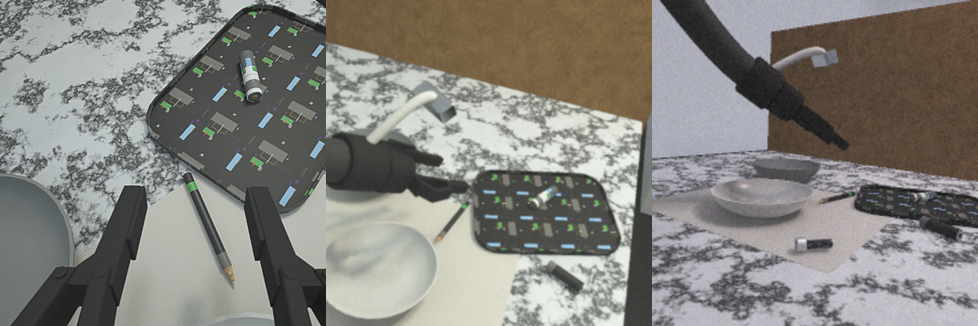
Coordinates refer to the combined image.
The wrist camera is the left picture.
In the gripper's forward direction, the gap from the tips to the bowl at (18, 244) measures 5.3 centimeters.
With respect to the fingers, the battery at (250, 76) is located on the right.
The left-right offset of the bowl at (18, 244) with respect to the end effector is 17.9 centimeters left.
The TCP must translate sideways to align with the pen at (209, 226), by 1.3 centimeters right.
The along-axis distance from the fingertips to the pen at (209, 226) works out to 5.6 centimeters.
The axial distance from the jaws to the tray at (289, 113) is 16.8 centimeters.
